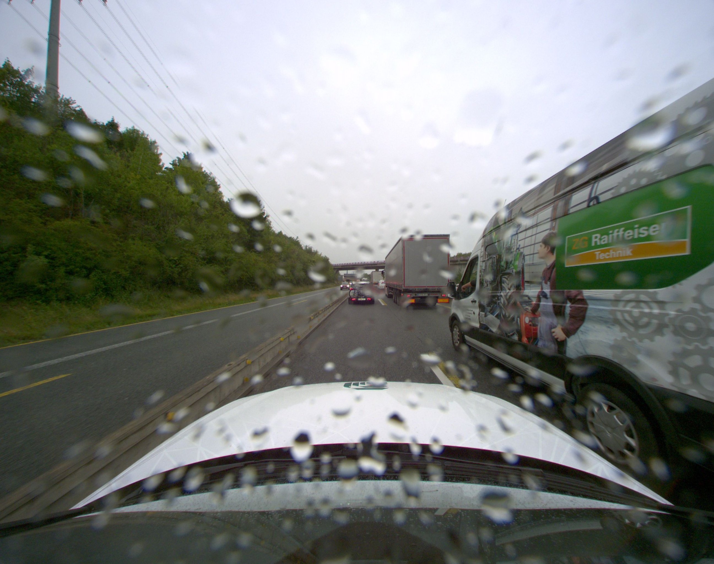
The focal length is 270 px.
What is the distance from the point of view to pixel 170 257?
18.4 m

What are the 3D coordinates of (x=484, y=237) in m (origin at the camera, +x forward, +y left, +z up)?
(4.55, -2.09, 0.72)

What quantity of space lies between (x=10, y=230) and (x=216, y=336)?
10.1 metres

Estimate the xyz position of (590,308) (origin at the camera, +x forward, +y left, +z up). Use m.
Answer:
(2.23, -1.90, -0.23)

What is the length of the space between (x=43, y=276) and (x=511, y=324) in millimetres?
16432

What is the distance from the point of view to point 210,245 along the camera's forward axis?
74.3 feet

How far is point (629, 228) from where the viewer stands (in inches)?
76.8

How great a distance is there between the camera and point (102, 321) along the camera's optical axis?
989cm

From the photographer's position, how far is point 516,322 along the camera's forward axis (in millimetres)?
3366

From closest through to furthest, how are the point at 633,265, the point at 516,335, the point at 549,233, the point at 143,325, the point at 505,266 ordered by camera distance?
the point at 633,265 → the point at 549,233 → the point at 516,335 → the point at 505,266 → the point at 143,325

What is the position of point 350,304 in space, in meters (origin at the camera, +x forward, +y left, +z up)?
(17.55, 0.74, -1.60)

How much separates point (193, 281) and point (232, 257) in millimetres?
5590

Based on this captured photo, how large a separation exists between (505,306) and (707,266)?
2187 mm

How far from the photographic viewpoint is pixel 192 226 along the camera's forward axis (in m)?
23.0

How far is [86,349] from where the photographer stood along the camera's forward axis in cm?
631

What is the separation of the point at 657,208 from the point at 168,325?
39.6ft

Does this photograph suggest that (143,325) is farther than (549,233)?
Yes

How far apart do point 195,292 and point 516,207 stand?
73.8 feet

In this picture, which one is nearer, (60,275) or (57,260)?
(60,275)

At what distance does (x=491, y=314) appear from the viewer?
4107 mm

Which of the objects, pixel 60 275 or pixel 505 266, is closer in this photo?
pixel 505 266

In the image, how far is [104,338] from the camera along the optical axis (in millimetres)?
7477

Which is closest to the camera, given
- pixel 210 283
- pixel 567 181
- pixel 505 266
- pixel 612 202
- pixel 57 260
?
pixel 612 202
